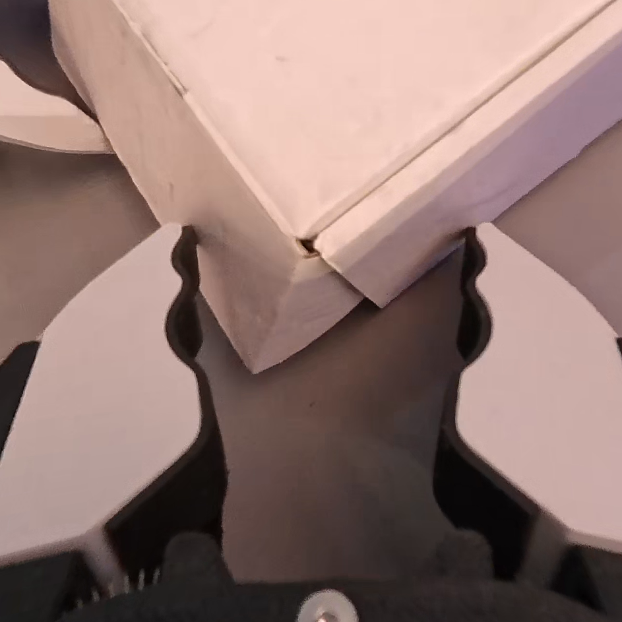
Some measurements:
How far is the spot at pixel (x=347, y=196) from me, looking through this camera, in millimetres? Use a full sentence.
In this image, the depth of the spot at pixel (x=347, y=196) is roughly 103 mm.
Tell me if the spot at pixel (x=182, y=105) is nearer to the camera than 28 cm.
yes
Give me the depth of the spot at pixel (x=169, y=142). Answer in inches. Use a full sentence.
The estimated depth of the spot at pixel (x=169, y=142) from the camera is 5.3 in.
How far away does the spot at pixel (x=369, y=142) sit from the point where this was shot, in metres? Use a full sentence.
The z-distance from the camera to the spot at pixel (x=369, y=142) is 0.104 m.
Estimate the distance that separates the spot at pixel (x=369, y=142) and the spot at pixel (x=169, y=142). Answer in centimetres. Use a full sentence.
The spot at pixel (x=369, y=142) and the spot at pixel (x=169, y=142) sit about 5.8 cm from each other.
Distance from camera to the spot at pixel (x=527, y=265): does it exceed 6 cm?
yes
